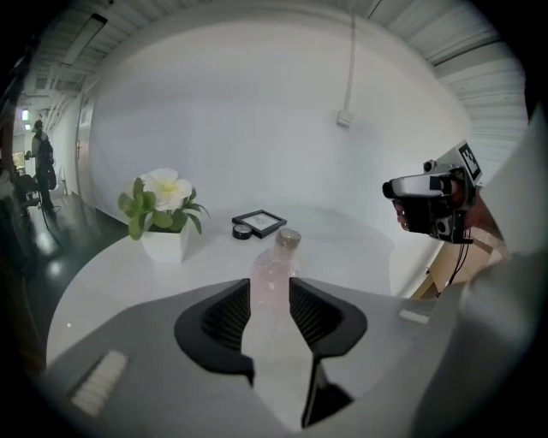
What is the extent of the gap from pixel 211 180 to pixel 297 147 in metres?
0.612

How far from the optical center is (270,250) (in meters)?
0.286

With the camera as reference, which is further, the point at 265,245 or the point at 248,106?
the point at 248,106

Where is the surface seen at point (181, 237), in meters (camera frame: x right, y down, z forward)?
(-0.145, 0.032, 0.181)

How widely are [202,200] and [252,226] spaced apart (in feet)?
2.354

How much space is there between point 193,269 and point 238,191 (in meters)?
0.709

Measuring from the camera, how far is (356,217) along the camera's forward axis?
0.841 m

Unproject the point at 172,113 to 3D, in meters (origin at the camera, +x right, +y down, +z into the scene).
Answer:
(-0.735, -0.769, 0.649)

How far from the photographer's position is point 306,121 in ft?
2.167

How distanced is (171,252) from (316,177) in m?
0.811

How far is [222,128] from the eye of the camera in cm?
70.1

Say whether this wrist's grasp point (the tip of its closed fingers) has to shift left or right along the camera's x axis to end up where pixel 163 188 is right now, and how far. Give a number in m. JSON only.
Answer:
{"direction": "left", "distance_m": 0.146}

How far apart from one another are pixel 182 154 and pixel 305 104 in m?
0.885

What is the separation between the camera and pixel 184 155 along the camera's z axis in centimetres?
76.8

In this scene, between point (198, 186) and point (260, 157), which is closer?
point (260, 157)

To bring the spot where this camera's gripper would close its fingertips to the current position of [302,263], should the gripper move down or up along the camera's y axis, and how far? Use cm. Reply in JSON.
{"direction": "down", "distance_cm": 4.8}

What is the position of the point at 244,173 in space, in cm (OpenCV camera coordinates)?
(-18.0, -28.5, 79.8)

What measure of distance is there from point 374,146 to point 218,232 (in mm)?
1034

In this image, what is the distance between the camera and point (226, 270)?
0.678ft

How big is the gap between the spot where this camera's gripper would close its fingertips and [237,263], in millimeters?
146

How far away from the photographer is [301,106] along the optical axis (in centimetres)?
62.9

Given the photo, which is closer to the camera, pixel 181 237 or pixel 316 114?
pixel 181 237

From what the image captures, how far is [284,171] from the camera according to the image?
0.780 meters

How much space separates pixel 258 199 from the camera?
0.853m

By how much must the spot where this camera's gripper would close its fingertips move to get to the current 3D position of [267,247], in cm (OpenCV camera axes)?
(-1.9, 1.8, 18.8)

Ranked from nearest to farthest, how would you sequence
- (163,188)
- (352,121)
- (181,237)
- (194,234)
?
(163,188), (181,237), (194,234), (352,121)

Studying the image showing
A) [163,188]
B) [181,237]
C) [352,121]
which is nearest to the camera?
[163,188]
